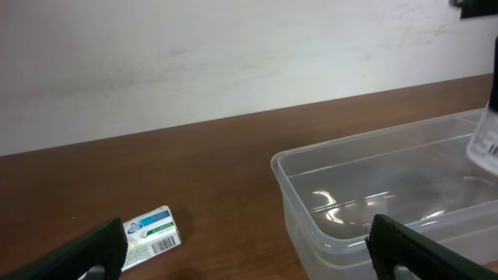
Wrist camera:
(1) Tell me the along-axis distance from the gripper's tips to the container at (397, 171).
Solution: 20.7 cm
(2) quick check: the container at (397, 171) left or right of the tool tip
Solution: Right
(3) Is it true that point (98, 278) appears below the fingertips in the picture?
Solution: Yes
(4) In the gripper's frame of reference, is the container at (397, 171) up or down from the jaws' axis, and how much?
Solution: Down by 10.9 cm
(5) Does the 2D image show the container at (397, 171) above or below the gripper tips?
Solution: Above
